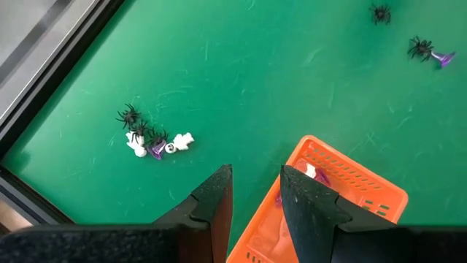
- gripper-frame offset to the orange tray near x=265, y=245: right: 2.4 cm, down: 15.7 cm, forward: 11.3 cm
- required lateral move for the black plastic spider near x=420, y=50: right
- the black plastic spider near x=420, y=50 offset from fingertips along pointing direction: 22.1 cm
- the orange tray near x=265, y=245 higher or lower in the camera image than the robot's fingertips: lower
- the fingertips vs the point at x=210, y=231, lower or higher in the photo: higher
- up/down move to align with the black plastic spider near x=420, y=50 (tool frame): up: 5.4 cm
